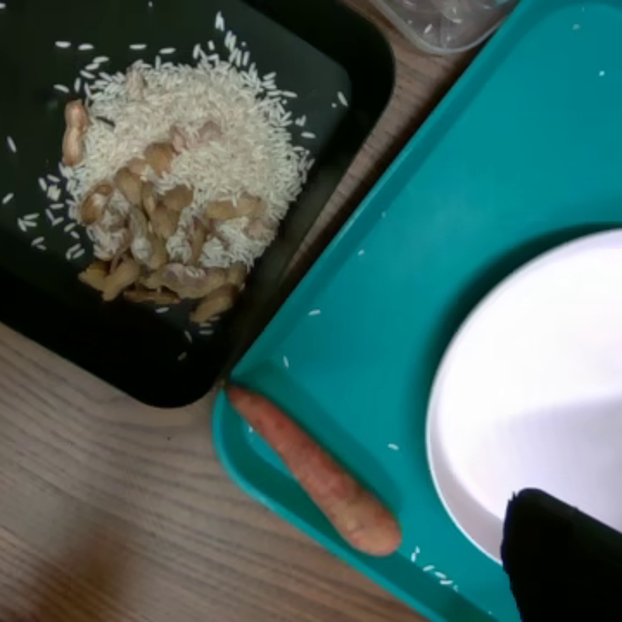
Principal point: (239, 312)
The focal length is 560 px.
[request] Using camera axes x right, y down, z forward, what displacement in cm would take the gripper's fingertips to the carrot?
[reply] [6.4, 7.2, 18.3]
